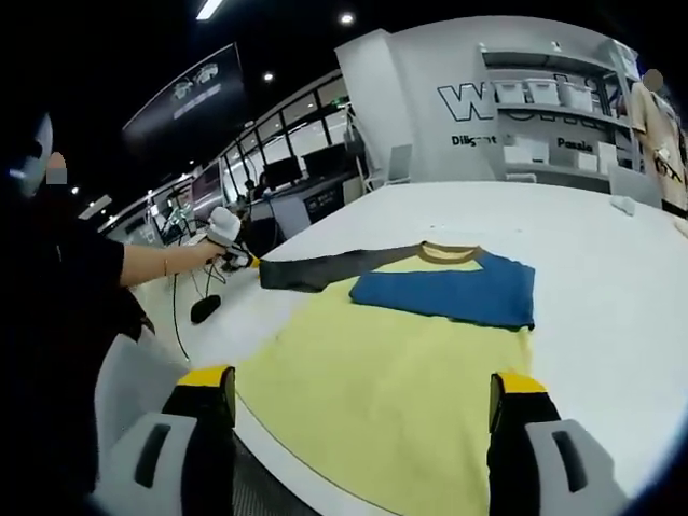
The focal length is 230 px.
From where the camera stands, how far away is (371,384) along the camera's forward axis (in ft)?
0.736

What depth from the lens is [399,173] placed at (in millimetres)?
2194

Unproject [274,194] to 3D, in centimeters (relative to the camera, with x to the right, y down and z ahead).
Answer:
(-86.9, -79.6, 267.6)

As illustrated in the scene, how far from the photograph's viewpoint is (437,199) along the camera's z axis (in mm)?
762

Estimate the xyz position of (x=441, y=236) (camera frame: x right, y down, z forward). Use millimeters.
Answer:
(227, -52, 496)

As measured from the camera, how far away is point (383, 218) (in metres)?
0.719

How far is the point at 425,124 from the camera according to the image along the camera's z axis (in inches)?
86.82

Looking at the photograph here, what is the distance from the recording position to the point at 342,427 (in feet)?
0.604

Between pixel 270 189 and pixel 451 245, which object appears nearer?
pixel 451 245

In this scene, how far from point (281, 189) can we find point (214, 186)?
89.46 inches

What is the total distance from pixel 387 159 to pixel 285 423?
266.0 centimetres

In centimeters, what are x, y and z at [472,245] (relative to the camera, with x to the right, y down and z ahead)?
(26.9, -3.0, 42.4)

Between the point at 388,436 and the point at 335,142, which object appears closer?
the point at 388,436

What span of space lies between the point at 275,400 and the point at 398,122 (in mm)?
2665

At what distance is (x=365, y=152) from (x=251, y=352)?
8.555 feet

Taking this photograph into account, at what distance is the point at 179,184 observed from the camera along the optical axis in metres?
4.624

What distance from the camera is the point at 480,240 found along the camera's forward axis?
428 millimetres

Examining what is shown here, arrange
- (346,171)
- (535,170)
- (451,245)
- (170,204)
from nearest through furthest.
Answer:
(451,245) < (535,170) < (346,171) < (170,204)

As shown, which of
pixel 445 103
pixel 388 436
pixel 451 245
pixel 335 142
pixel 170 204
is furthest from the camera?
pixel 170 204

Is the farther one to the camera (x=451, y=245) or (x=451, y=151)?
(x=451, y=151)

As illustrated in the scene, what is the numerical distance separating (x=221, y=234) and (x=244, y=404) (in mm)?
338

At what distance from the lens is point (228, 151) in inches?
205.78

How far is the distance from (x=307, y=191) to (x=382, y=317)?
214.6cm
